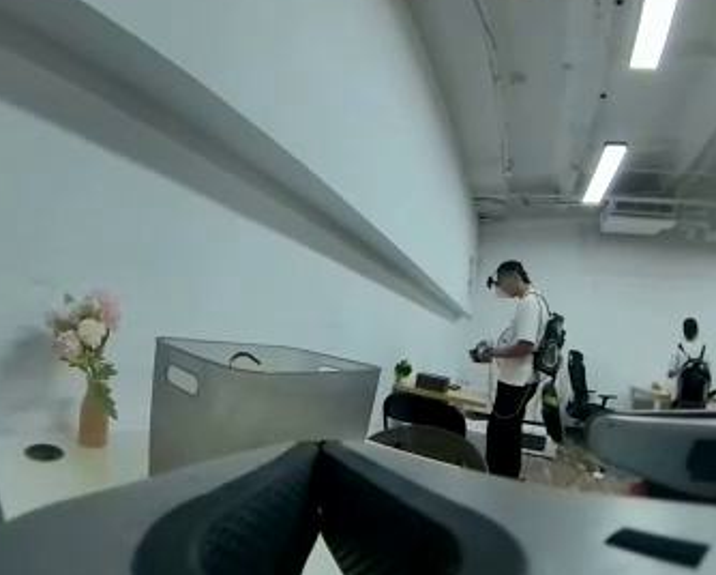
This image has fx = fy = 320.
The camera sees point (399, 24) at a depth of 62.2 inches.
The camera sees point (179, 447) at a depth of 14.6 inches.
The depth of point (444, 370) is 154.2 inches.
In this photo, of point (157, 376) and point (110, 127), the more distant one is point (110, 127).
From the camera's viewpoint, the closer of point (573, 91) and point (239, 9) is point (239, 9).
In the real scene, point (179, 447) and point (399, 24) are separated by 86.2 inches, point to point.
